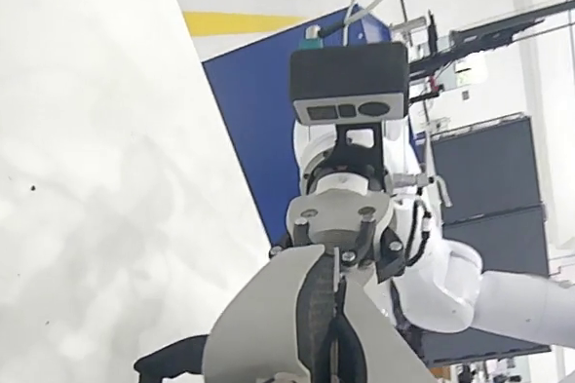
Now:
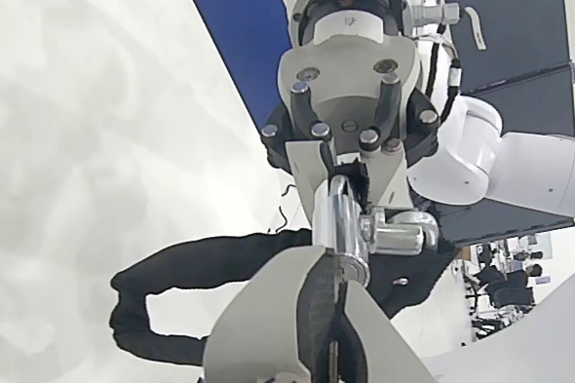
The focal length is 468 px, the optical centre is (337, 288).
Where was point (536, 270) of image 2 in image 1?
out of view
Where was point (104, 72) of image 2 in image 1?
[156, 192]
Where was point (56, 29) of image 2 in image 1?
[125, 156]
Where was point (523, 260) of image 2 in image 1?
out of view
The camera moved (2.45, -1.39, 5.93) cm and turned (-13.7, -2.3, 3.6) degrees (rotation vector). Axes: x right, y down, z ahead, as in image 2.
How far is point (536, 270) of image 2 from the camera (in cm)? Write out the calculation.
Same point in image 1: out of view, so can't triangulate
Estimated depth ≈ 487.0 cm
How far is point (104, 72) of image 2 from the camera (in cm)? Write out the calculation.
Same point in image 1: (156, 192)
Lens distortion: too large to triangulate
Estimated depth ≈ 42.2 cm
